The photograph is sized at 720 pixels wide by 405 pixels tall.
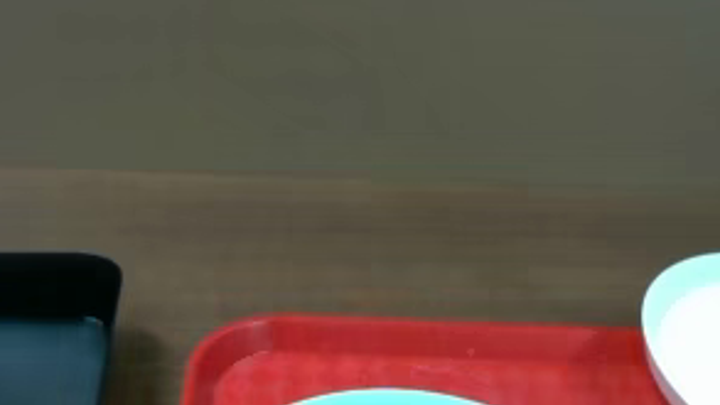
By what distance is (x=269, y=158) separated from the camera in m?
0.612

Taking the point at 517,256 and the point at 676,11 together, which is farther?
the point at 676,11

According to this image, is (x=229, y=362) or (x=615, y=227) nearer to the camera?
(x=229, y=362)

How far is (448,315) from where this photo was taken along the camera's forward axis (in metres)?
0.463

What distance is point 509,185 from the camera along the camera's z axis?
2.132 ft

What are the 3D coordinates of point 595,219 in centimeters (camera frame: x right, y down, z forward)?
(18.0, 1.4, 60.7)

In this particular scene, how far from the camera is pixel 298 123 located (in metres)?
0.604

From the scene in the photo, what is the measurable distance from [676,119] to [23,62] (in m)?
0.496

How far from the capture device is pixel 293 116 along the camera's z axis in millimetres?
600

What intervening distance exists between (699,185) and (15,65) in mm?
544

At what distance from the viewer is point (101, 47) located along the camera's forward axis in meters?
0.559

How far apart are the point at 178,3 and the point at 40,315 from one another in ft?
0.805

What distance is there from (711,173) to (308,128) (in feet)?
1.132

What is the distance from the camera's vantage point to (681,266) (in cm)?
45.0

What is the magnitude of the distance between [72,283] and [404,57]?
11.76 inches

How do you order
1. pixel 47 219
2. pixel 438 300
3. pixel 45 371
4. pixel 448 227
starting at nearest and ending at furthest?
pixel 45 371
pixel 438 300
pixel 47 219
pixel 448 227

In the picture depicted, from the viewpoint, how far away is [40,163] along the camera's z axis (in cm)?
58.7

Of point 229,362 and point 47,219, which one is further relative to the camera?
point 47,219

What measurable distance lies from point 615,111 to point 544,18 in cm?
10.1

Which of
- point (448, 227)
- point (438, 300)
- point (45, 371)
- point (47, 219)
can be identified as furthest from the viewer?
point (448, 227)

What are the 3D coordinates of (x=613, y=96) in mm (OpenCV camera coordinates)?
(199, -82, 630)

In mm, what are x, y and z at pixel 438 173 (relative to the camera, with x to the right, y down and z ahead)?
(63, -23, 638)

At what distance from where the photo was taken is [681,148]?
65.9 cm
